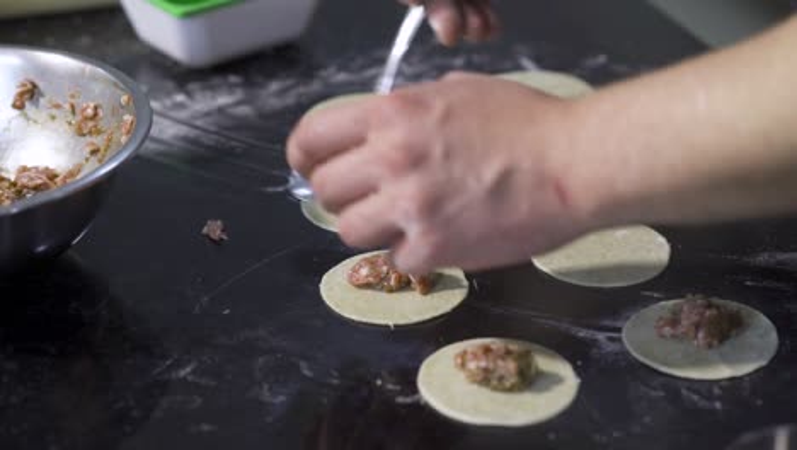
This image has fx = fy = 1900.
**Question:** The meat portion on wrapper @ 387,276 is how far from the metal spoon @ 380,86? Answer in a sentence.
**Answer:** The Euclidean distance from the metal spoon @ 380,86 to the meat portion on wrapper @ 387,276 measures 253 millimetres.

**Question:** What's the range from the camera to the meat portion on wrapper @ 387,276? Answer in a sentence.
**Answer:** In camera coordinates, the meat portion on wrapper @ 387,276 has a depth of 995 millimetres.

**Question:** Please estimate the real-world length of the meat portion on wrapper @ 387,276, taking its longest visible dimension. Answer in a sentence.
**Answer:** From one end to the other, the meat portion on wrapper @ 387,276 is roughly 44 millimetres.

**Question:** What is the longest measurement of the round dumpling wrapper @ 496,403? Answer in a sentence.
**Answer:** The estimate for the length of the round dumpling wrapper @ 496,403 is 77 millimetres.

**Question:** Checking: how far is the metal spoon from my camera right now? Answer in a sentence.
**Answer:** The metal spoon is at a depth of 1220 millimetres.

